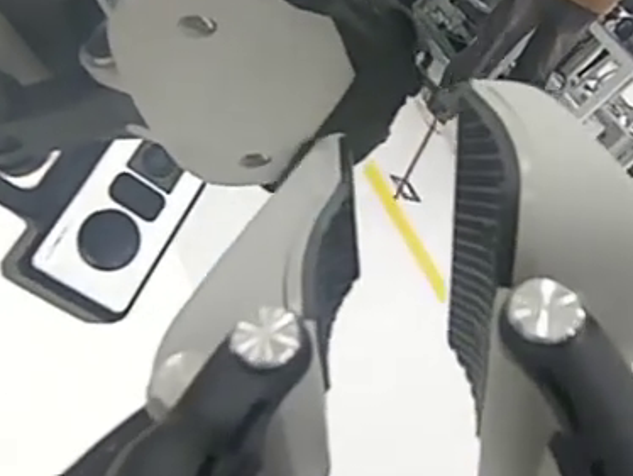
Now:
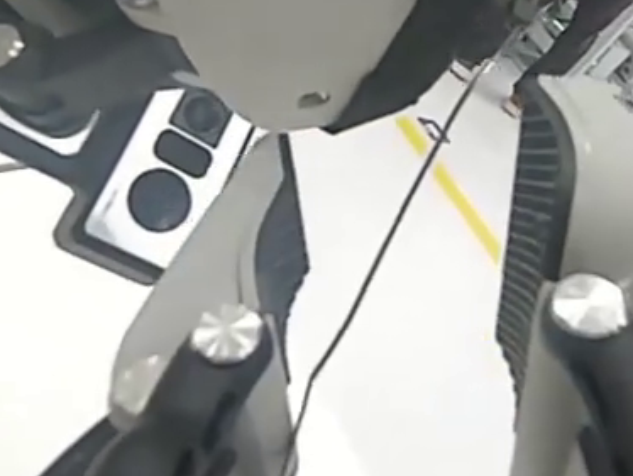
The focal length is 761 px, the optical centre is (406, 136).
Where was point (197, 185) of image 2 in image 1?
[147, 227]
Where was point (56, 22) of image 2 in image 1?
[23, 72]
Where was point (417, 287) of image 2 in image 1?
[374, 345]
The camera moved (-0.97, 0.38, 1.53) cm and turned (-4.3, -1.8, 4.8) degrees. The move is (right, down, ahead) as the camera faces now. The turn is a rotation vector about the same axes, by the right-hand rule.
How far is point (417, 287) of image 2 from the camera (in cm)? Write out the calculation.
Match in image 1: (374, 345)
Lens distortion: small
Without the rotation = (374, 345) rotated by (4.3, 1.8, -4.8) degrees = (413, 286)
Disparity in x = 413 - 417 = -4 px, too small to triangulate
Estimated depth ≈ 201.0 cm
